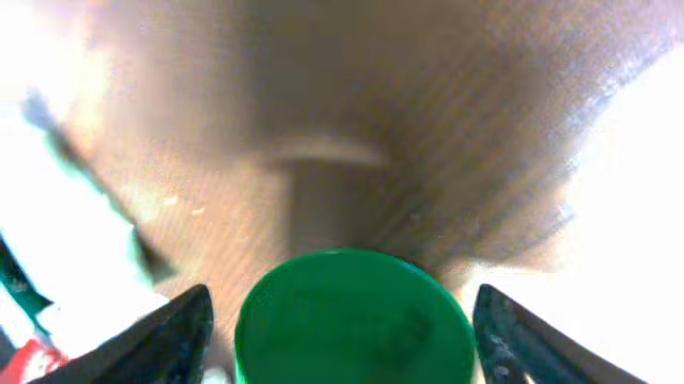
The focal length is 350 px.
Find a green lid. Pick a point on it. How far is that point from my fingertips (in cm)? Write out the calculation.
Where the fingertips would meet: at (338, 317), depth: about 9.5 cm
Green lid: at (353, 320), depth: about 9.8 cm
Ahead = object depth - fingertip depth = 9.8 - 9.5 = 0.3 cm
Right of the fingertips: about 0.4 cm
Down from the fingertips: about 0.2 cm
Distance = sqrt(ahead^2 + right^2 + down^2) = sqrt(0.3^2 + 0.4^2 + 0.2^2) = 0.5 cm
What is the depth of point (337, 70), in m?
0.10
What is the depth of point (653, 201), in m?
0.08
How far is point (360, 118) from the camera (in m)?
0.11
